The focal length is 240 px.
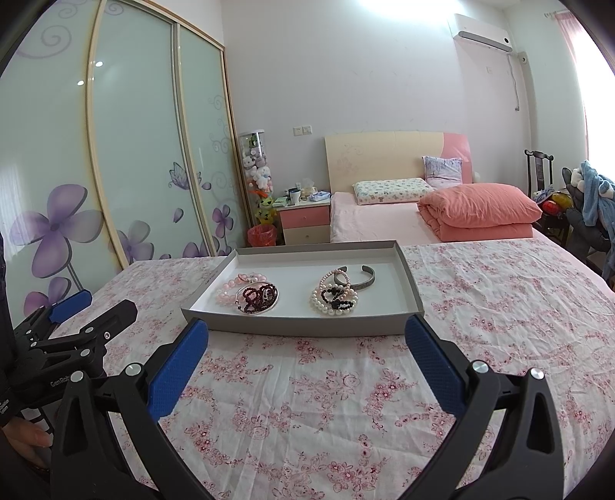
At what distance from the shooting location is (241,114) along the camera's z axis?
79.80 inches

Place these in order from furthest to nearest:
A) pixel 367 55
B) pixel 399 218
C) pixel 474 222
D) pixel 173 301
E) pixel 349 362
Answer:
pixel 367 55, pixel 399 218, pixel 474 222, pixel 173 301, pixel 349 362

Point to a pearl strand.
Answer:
(332,296)

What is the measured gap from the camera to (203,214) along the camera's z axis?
1581 mm

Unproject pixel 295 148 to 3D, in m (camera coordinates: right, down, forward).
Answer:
(-0.115, -0.972, 2.133)

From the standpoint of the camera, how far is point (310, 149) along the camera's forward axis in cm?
212.5

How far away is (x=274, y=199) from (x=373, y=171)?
99.1cm

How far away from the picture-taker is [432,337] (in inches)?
3.25

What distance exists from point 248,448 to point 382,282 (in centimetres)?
29.7

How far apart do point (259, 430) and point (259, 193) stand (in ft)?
7.034

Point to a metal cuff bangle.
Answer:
(355, 275)

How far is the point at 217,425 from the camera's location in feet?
0.561

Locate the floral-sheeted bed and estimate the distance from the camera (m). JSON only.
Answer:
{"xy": [346, 384], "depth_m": 0.207}

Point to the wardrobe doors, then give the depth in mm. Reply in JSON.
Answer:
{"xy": [127, 153], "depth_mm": 884}

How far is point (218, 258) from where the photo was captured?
53.9 cm

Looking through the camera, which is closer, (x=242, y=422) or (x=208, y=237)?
(x=242, y=422)

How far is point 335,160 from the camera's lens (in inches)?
81.50

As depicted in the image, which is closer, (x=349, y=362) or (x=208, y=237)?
(x=349, y=362)

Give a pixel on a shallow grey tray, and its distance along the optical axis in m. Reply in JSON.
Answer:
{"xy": [413, 298], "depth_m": 0.284}

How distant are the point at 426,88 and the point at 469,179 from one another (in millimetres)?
995

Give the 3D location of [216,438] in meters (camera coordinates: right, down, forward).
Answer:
(-0.085, 0.176, 0.157)

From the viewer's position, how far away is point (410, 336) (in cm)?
10.1
